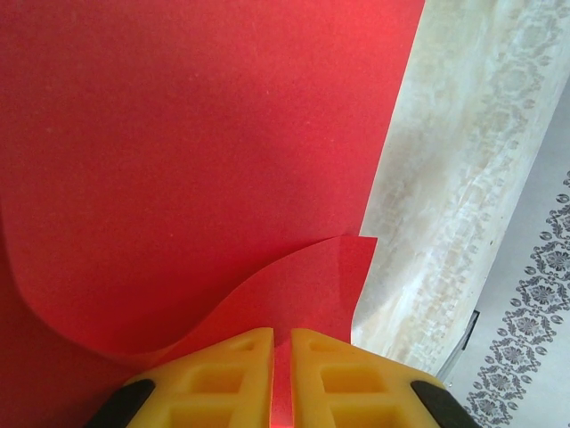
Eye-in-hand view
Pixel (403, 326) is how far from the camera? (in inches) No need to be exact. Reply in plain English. The depth of pixel (403, 326) is 9 in.
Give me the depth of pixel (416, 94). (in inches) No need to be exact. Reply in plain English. In this image, the depth of pixel (416, 94) is roughly 5 in.
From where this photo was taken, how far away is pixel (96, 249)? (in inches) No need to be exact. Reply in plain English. The camera is separated from pixel (96, 249) by 2 in.
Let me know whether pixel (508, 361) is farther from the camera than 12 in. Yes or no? Yes.
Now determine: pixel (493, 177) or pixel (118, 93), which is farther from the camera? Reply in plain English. Checking pixel (493, 177) against pixel (118, 93), the farther from the camera turns out to be pixel (493, 177).
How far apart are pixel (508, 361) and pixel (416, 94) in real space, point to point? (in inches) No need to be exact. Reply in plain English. From pixel (508, 361) to pixel (416, 94) it is 25 in.
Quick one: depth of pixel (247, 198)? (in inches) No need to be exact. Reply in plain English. Pixel (247, 198) sits 3 in from the camera.
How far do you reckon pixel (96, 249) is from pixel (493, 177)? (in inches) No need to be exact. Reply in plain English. Measured point to point, pixel (96, 249) and pixel (493, 177) are 12 in apart.
